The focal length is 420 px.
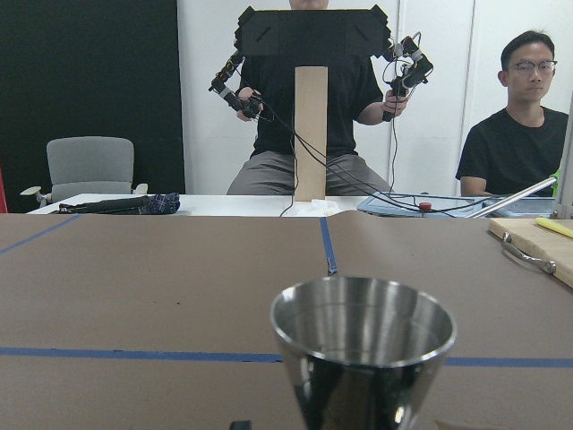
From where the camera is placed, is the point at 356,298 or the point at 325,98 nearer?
the point at 356,298

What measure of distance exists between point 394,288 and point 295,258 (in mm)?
367

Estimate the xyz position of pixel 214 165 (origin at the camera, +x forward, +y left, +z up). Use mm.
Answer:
(2521, 439, 316)

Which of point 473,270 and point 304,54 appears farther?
point 304,54

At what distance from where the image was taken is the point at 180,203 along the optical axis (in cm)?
125.6

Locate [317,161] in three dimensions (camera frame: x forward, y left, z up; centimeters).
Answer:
(124.8, -9.1, 16.7)

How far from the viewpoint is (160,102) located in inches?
91.54

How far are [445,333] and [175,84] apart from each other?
242.6 centimetres

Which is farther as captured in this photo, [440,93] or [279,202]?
[440,93]

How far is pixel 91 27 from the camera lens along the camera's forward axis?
2.213 metres

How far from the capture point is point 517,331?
1.076 ft

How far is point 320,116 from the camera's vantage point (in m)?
1.228

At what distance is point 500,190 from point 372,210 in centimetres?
87.1

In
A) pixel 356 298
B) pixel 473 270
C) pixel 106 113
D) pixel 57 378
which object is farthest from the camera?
pixel 106 113

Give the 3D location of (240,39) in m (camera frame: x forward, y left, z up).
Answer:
(1.194, 0.134, 0.509)

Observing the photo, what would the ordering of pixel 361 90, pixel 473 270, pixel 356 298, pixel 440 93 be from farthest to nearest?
pixel 440 93
pixel 361 90
pixel 473 270
pixel 356 298

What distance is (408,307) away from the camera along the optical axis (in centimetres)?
12.5

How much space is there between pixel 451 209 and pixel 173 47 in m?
1.850

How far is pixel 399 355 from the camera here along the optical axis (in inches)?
4.94

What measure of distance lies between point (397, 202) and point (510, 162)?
872mm

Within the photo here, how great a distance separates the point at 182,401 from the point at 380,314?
0.559 ft

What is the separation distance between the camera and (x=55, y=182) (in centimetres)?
223.3

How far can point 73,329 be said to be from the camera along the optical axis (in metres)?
0.331
